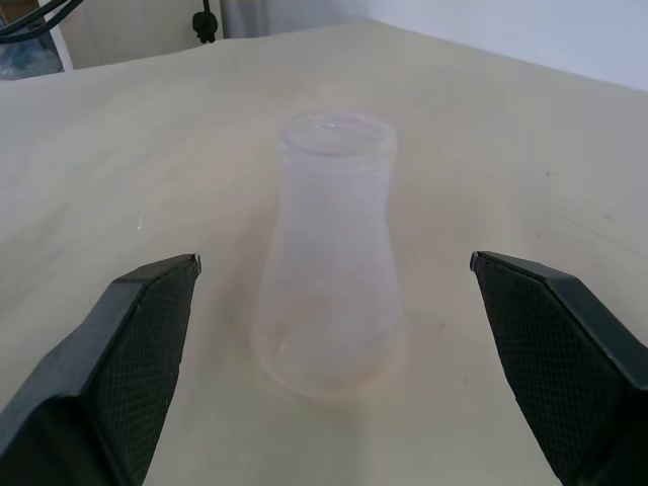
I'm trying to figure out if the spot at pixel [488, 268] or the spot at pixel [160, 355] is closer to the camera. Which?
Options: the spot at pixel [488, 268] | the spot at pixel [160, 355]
the spot at pixel [160, 355]
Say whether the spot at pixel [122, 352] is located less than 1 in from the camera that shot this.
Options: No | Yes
No
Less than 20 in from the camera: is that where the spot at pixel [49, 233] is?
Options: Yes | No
Yes
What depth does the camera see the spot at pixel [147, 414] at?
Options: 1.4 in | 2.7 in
2.7 in
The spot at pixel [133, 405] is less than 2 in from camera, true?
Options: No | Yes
No
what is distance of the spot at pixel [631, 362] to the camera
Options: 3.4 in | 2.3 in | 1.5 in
2.3 in
